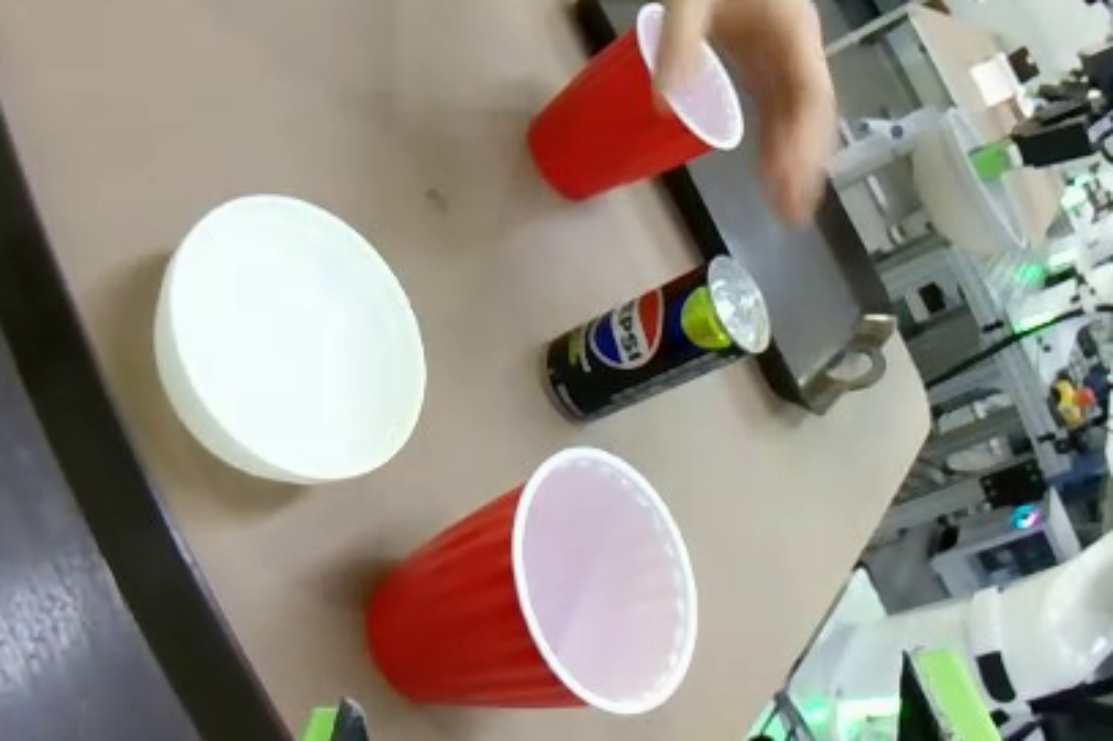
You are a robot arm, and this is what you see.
In this photo, the way the red plastic cup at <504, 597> must go, left or right, to reach the white bowl at <291, 356> is left.
For the white bowl at <291, 356> versus the red plastic cup in the camera frame, the vertical direction is up.
